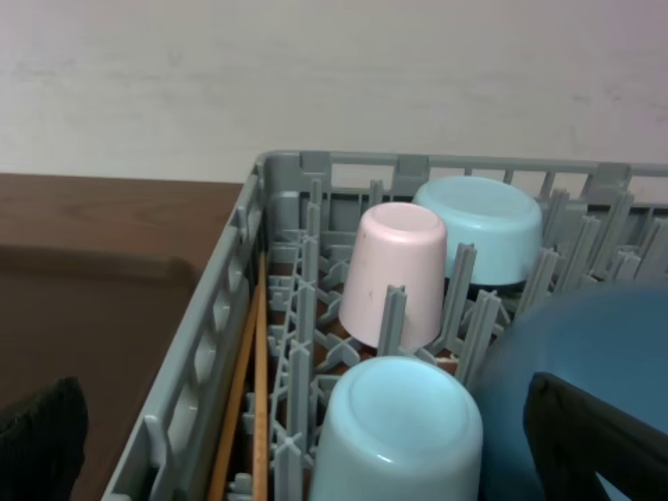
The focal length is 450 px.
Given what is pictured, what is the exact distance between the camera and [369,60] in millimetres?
539

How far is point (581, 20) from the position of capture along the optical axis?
0.516 metres

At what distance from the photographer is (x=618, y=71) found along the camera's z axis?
0.541m

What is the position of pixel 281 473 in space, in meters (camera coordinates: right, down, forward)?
(-0.021, 0.088, 0.177)

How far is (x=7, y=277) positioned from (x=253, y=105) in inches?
13.32

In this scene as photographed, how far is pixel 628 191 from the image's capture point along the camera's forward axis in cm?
45.7

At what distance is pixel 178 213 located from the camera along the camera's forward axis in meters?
0.533

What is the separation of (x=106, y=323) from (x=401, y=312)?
0.242 metres

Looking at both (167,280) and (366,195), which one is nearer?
(167,280)

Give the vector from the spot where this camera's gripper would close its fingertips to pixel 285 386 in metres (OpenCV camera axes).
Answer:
(-0.023, 0.055, 0.201)

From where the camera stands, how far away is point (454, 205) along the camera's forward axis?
1.168 feet

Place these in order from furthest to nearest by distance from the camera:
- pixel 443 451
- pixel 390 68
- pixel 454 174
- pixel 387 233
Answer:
1. pixel 390 68
2. pixel 454 174
3. pixel 387 233
4. pixel 443 451

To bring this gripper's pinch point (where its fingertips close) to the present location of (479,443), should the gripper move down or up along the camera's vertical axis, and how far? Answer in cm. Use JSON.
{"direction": "down", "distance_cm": 3.4}

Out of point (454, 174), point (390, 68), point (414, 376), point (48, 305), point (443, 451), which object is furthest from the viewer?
point (390, 68)

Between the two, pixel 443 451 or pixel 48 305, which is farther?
pixel 48 305

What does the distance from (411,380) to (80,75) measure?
22.93 inches

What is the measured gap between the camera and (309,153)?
441 millimetres

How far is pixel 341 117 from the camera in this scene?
1.875 ft

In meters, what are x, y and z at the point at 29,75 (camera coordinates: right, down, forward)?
(-0.396, -0.228, 0.551)

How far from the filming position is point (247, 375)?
0.959ft

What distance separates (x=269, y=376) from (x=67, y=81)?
0.496m

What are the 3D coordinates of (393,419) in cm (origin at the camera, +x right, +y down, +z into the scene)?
(2.1, 6.1, 16.5)

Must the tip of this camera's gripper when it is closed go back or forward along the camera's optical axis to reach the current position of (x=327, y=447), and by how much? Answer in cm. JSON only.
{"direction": "forward", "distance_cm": 7.2}

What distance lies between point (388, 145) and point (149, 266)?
334 millimetres

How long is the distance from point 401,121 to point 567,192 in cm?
21.6

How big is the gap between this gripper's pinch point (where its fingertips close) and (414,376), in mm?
99
